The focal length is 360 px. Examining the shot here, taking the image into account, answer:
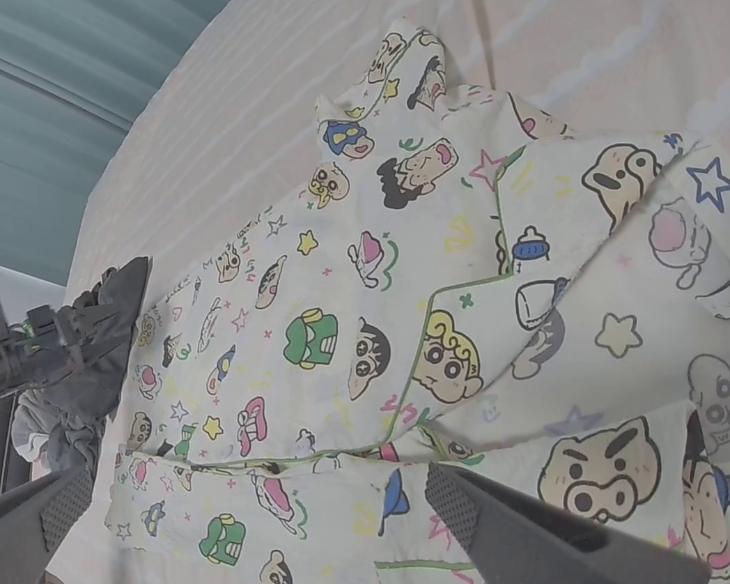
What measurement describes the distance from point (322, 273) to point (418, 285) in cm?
9.4

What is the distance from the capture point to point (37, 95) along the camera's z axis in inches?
40.74

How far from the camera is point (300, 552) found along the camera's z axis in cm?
21.3

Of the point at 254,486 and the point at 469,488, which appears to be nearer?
the point at 469,488

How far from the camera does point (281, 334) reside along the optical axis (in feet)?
0.964

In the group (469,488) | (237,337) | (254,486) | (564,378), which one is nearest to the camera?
(469,488)

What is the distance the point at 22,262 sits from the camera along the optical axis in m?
1.755

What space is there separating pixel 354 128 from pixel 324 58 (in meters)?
0.184

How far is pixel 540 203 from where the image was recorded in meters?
0.192

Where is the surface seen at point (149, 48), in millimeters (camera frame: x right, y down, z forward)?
(-816, -1031, 1129)

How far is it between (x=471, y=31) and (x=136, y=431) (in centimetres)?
55.6

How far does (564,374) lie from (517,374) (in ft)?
0.081

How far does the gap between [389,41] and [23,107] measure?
5.945 ft

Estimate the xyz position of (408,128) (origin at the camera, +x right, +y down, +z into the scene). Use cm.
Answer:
(3.8, -12.2, 26.9)

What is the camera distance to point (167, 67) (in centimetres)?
122.7

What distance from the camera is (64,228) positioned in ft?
5.539

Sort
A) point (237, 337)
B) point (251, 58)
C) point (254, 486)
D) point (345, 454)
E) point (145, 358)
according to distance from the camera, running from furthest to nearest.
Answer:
point (251, 58) → point (145, 358) → point (237, 337) → point (254, 486) → point (345, 454)

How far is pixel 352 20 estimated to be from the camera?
0.399 meters

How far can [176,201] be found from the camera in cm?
55.5

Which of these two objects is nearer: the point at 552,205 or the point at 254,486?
the point at 552,205

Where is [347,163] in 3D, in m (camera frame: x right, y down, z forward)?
(-0.011, -0.106, 0.295)

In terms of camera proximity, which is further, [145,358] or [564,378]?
[145,358]

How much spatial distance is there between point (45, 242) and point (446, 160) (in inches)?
100.17
